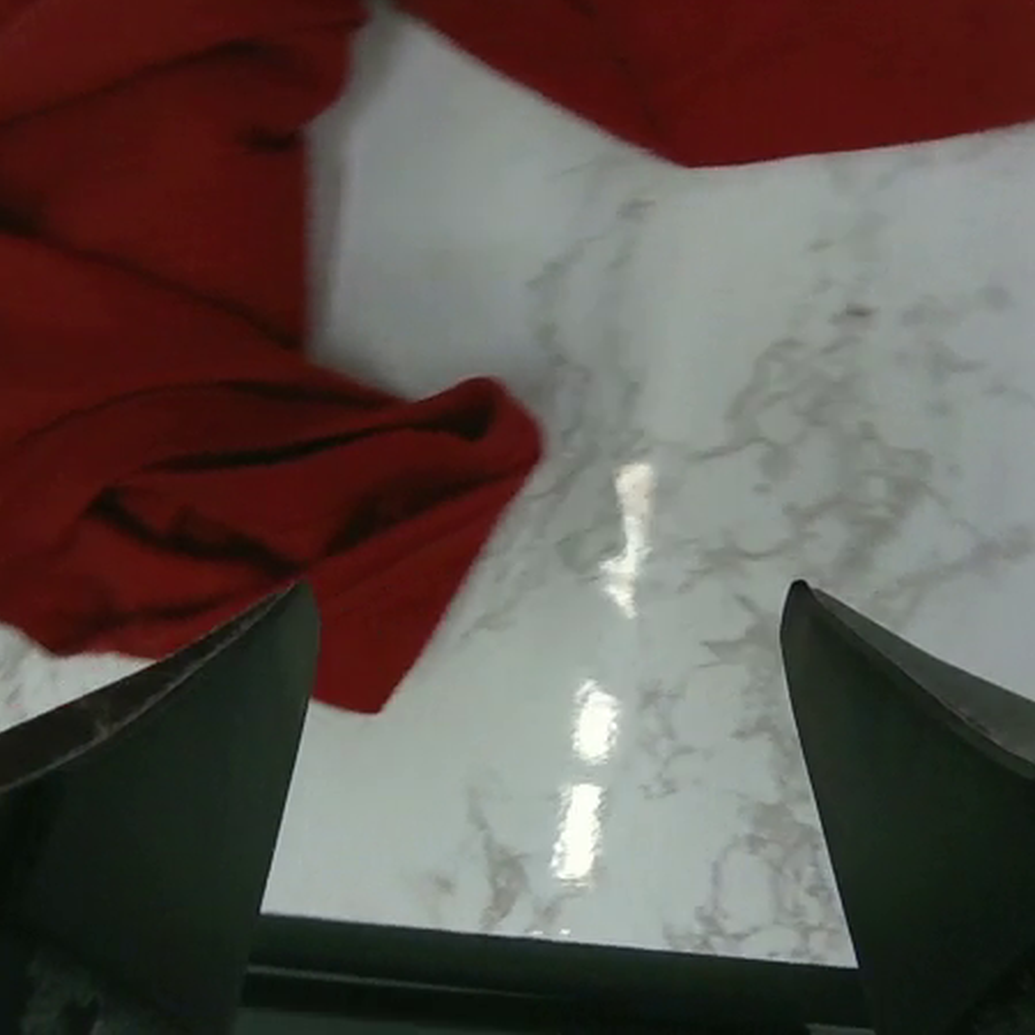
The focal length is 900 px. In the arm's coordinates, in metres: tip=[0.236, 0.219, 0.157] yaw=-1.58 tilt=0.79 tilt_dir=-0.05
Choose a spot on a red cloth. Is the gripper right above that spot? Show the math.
Red cloth: pixel (88, 438)
Spot straight below the gripper: (532, 513)
Error right in the picture: about -0.119 m
Error up in the picture: about 0.028 m
Picture right, in the arm's axes = (cos(yaw), sin(yaw)) = (cos(-1.58), sin(-1.58)) = (-0.009, -1.000)
Picture up, in the arm's axes = (-sin(yaw), cos(yaw)) = (1.000, -0.009)
Move = error right * picture right + error up * picture up = -0.119 * (-0.009, -1.000) + 0.028 * (1.000, -0.009) = (0.029, 0.119) m
Goal = tip + move = (0.236, 0.219) + (0.029, 0.119) = (0.265, 0.338) m
Distance to move = sqrt(0.029^2 + 0.119^2) = 0.122 m
Lined up (within 0.02 m)? 0.122 >= 0.02, so no
